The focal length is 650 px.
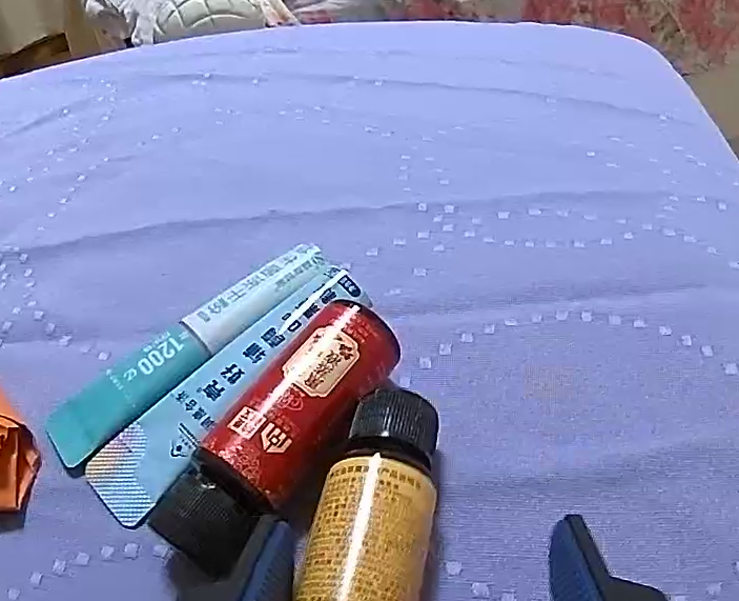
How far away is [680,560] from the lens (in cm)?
12.0

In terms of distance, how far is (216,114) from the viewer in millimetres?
296

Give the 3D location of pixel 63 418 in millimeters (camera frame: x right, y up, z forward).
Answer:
(-85, -30, 163)

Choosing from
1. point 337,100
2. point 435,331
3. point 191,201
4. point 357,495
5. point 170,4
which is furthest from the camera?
point 170,4

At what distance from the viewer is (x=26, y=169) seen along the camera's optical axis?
0.933 feet

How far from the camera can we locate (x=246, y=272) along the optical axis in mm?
206

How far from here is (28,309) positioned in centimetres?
20.5

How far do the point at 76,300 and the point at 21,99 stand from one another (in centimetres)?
23.9

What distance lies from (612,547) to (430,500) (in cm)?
4.2

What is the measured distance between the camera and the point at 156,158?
10.65 inches

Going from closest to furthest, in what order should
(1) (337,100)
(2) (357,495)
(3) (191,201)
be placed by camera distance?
(2) (357,495) < (3) (191,201) < (1) (337,100)

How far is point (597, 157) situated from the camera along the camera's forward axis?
0.776ft

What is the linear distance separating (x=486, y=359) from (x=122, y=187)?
0.17m

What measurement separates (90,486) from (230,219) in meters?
0.11

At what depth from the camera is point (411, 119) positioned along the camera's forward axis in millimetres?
269

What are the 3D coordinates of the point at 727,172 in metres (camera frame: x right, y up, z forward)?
(0.140, 0.054, 0.226)

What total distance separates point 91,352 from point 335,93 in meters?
0.17

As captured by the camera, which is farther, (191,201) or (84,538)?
(191,201)

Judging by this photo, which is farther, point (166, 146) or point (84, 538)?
point (166, 146)

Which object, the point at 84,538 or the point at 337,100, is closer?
the point at 84,538

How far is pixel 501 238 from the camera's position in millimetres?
204

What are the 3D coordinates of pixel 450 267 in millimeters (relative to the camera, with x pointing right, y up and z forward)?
(24, 10, 197)

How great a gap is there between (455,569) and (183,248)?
0.14 m
